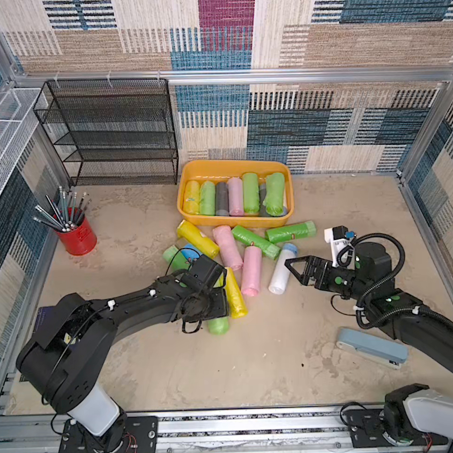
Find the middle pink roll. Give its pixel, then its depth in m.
(252, 255), 0.994 m
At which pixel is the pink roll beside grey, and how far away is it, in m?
(235, 183), 1.154 m
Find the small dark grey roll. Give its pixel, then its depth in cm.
(222, 189), 114.4 cm
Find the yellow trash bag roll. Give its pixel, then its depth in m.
(192, 194), 1.130 m
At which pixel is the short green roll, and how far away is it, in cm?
(270, 249), 100.4 cm
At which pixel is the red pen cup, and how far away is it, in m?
(80, 241), 1.077 m
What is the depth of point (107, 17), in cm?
84.1
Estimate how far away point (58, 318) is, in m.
0.479
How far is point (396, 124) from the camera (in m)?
1.117
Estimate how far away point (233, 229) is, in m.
1.045
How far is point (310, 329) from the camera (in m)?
0.896
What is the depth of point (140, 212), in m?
1.150
